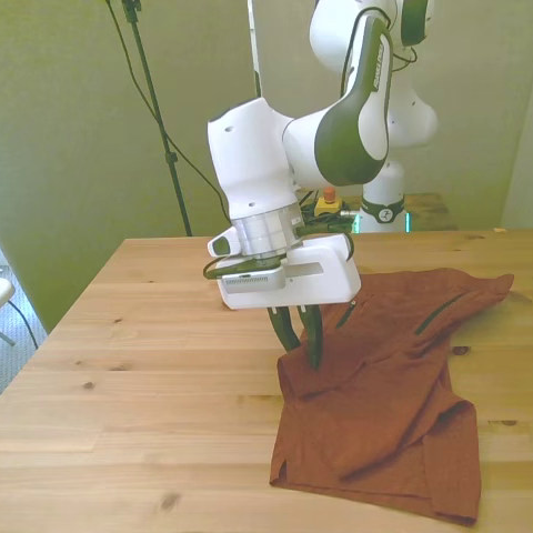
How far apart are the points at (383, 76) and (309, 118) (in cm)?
11.6
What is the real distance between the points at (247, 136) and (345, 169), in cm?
11.7
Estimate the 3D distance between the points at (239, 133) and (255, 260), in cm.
15.3
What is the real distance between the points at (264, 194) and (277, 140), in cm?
6.6
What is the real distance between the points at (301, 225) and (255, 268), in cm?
8.5
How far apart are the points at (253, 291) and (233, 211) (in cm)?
11.6
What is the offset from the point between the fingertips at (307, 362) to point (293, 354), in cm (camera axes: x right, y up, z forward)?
-1.8, 1.1, -0.2
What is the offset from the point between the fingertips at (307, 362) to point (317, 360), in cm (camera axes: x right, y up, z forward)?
1.4, 0.7, -2.0
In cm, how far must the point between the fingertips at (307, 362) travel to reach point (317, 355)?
2.8
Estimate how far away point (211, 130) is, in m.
0.507
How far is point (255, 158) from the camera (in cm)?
49.7
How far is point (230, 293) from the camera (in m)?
0.606
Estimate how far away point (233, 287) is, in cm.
60.0
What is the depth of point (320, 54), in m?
0.660
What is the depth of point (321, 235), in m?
0.522
